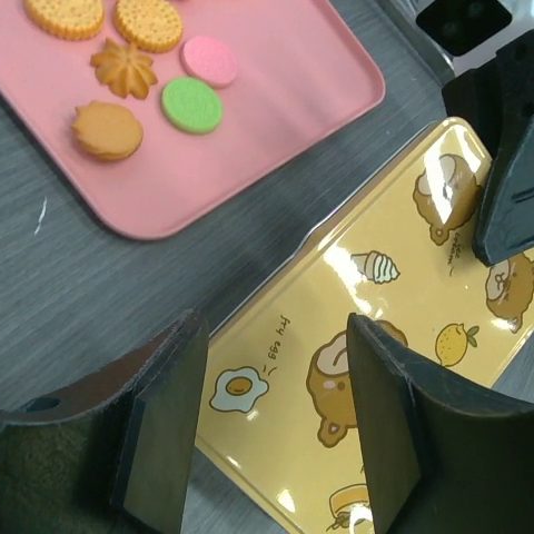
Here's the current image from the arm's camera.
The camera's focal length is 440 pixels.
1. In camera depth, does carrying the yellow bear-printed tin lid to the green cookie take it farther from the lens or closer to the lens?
farther
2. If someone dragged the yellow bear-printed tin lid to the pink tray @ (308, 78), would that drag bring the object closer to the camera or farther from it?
farther
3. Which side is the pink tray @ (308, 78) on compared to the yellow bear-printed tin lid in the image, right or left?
left
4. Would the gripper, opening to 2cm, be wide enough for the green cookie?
No
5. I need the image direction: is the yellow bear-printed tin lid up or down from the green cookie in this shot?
down
